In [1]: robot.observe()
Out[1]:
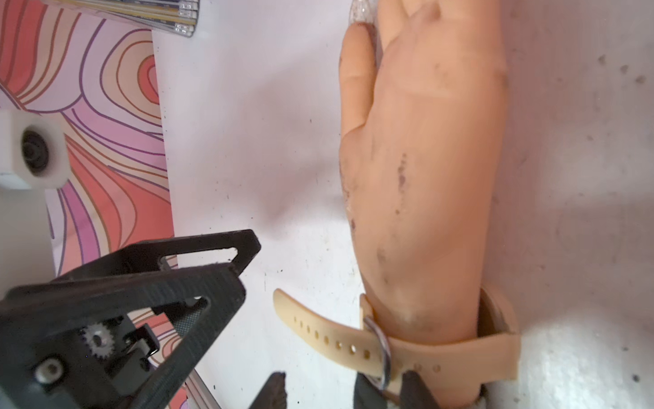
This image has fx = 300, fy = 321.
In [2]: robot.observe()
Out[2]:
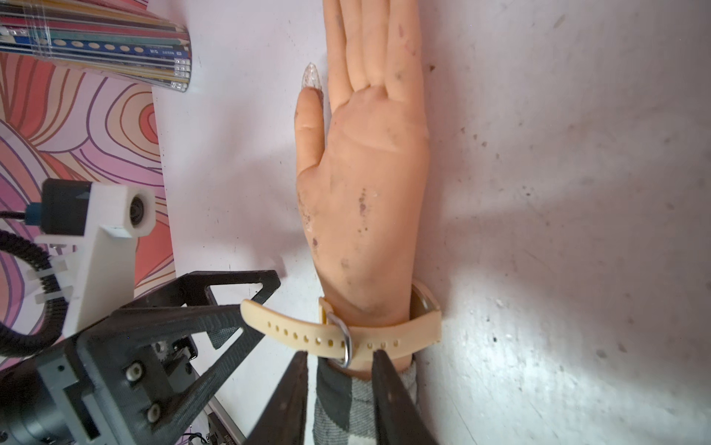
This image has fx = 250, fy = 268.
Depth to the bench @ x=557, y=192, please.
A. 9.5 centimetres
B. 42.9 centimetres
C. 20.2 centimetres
A

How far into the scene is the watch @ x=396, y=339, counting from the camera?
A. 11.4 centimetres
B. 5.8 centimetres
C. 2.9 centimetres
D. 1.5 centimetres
A

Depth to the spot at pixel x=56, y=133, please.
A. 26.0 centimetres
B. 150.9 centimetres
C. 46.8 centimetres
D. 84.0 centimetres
C

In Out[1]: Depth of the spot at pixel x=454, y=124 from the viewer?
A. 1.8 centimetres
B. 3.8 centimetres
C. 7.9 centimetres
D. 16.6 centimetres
C

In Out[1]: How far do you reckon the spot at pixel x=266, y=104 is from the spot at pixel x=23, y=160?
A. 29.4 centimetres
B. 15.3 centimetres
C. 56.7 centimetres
B

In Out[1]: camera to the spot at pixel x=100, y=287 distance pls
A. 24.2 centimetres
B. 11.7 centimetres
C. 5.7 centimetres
B

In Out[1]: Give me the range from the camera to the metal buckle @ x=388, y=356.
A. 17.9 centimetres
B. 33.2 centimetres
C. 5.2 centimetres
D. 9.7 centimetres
D

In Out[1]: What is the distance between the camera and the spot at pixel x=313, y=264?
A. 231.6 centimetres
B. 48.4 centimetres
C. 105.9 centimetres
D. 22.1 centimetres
D

